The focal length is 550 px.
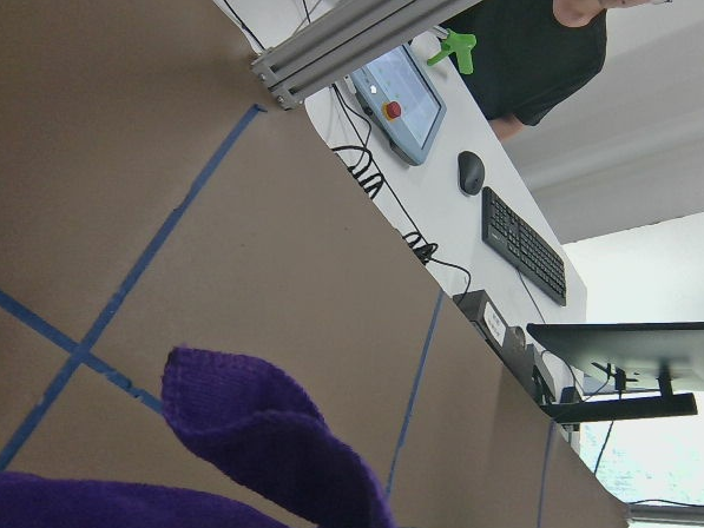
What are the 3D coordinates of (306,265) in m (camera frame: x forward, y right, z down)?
(0.644, -0.054, 0.002)

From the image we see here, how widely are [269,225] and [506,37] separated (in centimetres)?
112.2

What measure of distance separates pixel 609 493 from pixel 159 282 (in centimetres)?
115.5

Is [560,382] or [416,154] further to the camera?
[560,382]

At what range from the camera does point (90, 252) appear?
0.452m

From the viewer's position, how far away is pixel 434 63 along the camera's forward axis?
120.5cm

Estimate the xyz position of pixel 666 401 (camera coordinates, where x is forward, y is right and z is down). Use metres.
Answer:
(1.030, 0.594, 0.259)

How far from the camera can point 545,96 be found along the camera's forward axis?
1.505m

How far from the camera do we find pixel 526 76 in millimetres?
1477

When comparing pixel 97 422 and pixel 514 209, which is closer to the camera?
pixel 97 422

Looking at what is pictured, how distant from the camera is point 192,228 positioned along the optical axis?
1.752 feet

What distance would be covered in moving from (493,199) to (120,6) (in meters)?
0.963

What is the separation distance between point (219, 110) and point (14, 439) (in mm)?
368

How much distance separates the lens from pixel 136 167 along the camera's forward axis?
50.1 centimetres

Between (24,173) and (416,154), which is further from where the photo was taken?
(416,154)

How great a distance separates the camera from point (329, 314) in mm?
656

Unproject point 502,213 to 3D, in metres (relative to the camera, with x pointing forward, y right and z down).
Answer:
(1.328, 0.365, -0.121)

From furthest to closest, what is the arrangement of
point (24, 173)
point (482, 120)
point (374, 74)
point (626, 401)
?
point (482, 120), point (626, 401), point (374, 74), point (24, 173)

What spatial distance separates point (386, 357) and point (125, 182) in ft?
1.287

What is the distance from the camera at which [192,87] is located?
0.569 m

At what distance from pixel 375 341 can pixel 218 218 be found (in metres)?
0.269

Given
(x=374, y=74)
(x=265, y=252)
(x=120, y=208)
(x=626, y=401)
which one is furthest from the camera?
(x=626, y=401)

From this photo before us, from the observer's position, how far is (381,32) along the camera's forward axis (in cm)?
55.5
